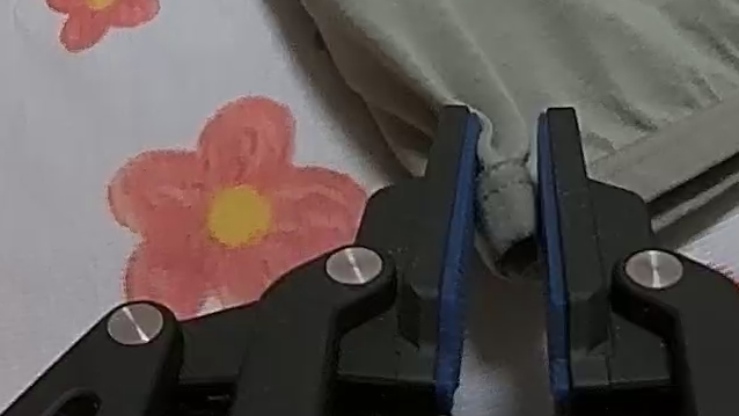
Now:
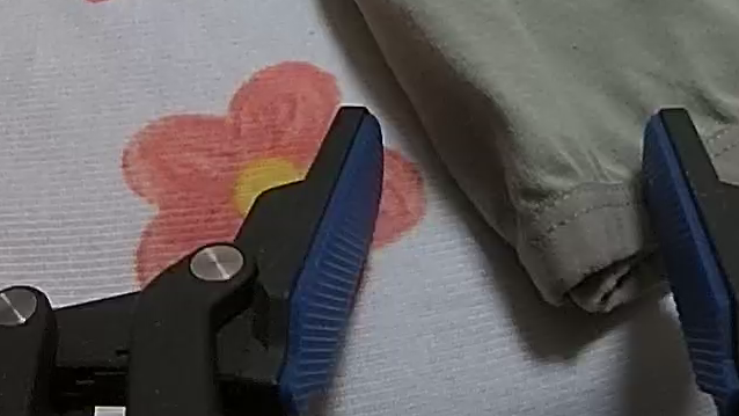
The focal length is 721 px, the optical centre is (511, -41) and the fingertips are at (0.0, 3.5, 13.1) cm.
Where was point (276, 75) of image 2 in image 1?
[237, 111]
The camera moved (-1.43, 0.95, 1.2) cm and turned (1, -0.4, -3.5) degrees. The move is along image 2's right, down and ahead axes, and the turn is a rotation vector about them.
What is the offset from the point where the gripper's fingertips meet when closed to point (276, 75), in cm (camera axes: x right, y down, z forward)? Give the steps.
Same point in image 1: (237, 111)
Lens distortion: too large to triangulate
Estimated depth ~ 13.6 cm
Right of the camera ~ -4.7 cm
Down from the camera ~ 2.3 cm
Offset = (right, down, depth) - fingertips = (-4.7, 2.3, 13.6) - (0.0, 3.5, 13.1) = (-4.7, -1.2, 0.5) cm
If I closed now, would that point be between the fingertips? maybe
